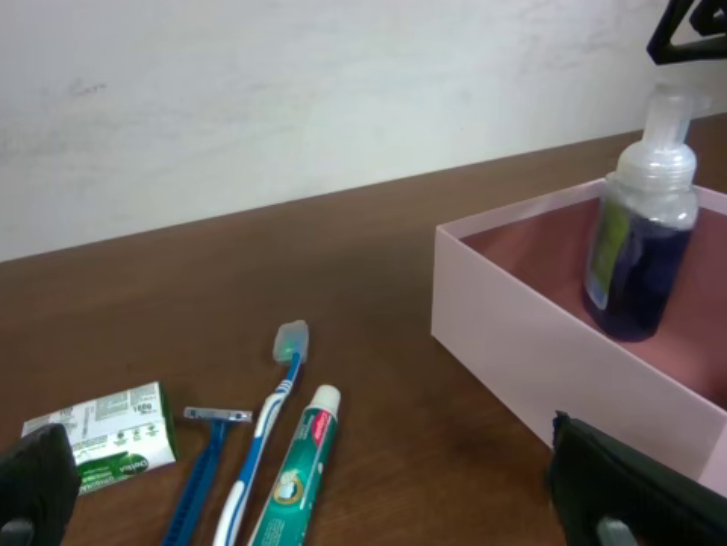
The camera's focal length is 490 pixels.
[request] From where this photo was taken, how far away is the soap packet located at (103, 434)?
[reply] Around 27.5 centimetres.
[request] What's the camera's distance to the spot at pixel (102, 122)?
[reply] Around 50.5 centimetres.
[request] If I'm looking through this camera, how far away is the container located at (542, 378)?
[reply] Around 28.3 centimetres.
